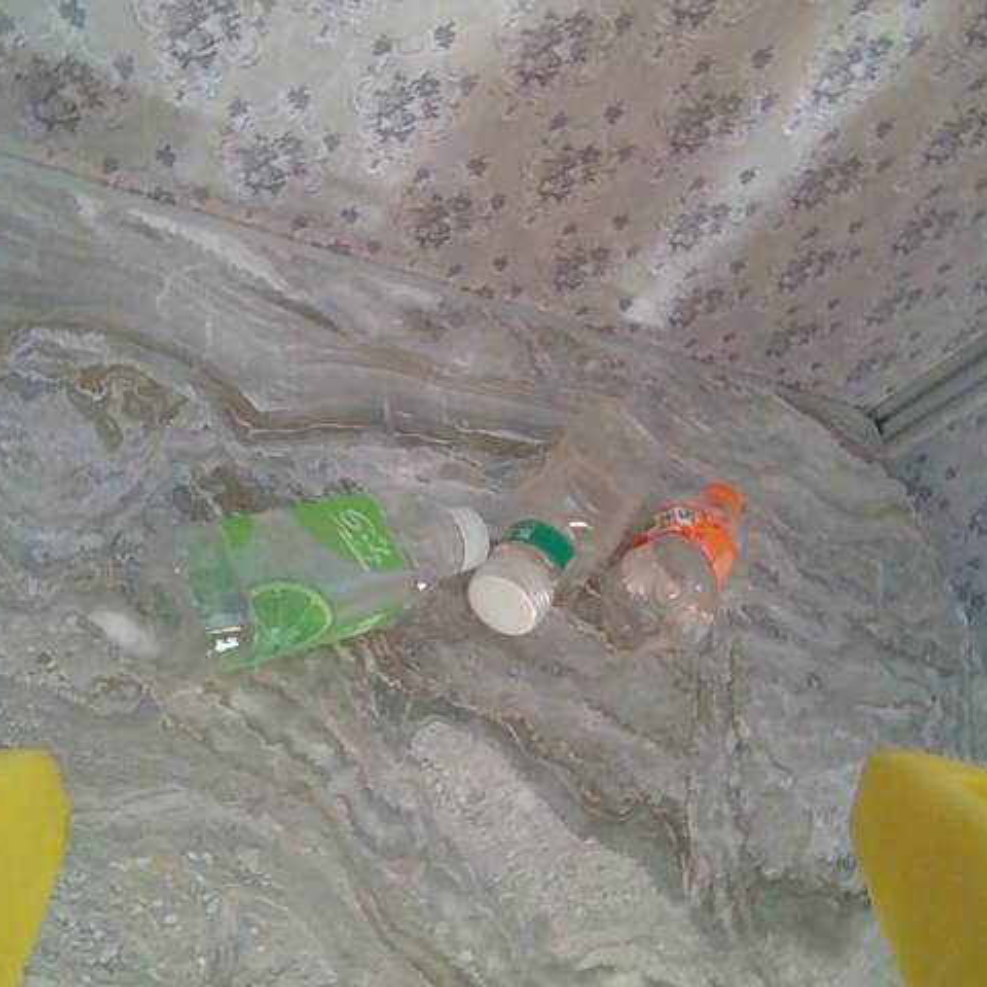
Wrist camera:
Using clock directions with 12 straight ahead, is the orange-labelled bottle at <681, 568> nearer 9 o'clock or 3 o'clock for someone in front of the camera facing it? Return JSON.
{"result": "9 o'clock"}
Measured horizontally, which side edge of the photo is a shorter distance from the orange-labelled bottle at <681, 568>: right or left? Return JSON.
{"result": "right"}
